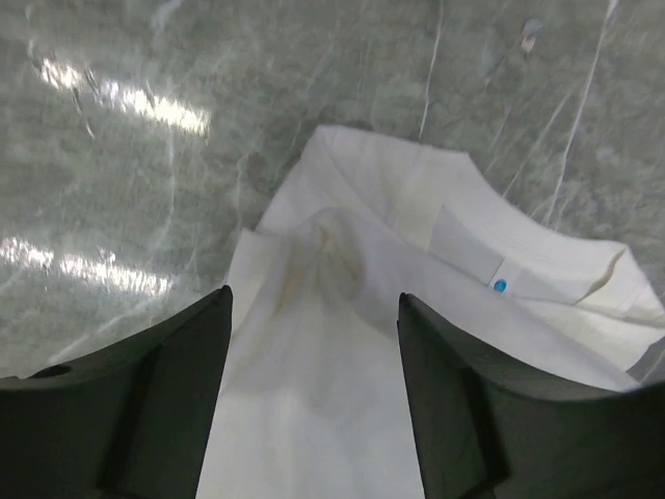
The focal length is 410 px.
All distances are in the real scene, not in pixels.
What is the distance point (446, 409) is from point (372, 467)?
18.3cm

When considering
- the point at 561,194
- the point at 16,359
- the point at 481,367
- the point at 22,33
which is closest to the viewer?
the point at 481,367

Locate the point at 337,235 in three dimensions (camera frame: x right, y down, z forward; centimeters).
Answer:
(0.3, -0.9, 22.2)

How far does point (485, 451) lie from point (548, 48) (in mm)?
237

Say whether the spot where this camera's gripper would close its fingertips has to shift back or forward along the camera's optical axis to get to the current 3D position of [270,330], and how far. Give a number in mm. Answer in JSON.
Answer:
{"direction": "forward", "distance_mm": 71}

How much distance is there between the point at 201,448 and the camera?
116mm

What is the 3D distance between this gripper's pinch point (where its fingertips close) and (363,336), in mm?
90

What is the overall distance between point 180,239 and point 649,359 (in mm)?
348

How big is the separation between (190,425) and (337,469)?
16.0 centimetres

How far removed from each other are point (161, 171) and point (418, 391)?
15.9 centimetres

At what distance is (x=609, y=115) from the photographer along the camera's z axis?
0.803 feet

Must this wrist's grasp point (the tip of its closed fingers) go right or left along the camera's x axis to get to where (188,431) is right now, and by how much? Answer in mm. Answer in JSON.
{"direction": "left", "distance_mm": 31}

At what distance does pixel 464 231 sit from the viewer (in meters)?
0.245

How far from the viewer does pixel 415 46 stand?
21.0 centimetres

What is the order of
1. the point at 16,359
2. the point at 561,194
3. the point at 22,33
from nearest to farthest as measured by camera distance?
1. the point at 22,33
2. the point at 16,359
3. the point at 561,194

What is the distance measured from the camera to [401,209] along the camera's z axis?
23.2 centimetres

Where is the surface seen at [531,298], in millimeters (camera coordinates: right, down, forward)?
(133, 31, 269)

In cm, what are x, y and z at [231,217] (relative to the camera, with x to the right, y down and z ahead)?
(-5.2, -1.8, 21.3)

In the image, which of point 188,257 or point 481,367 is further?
point 188,257

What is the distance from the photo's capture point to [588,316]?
270 mm

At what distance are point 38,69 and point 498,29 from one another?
22.6cm

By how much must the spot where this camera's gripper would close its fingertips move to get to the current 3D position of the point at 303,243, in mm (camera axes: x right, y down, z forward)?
(-9, -22, 73)

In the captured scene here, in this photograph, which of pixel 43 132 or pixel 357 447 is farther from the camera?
pixel 357 447

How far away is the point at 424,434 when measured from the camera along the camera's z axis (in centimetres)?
10.9

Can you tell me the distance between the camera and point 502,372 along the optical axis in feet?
0.259

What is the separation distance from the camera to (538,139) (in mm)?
239

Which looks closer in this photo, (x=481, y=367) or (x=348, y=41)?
(x=481, y=367)
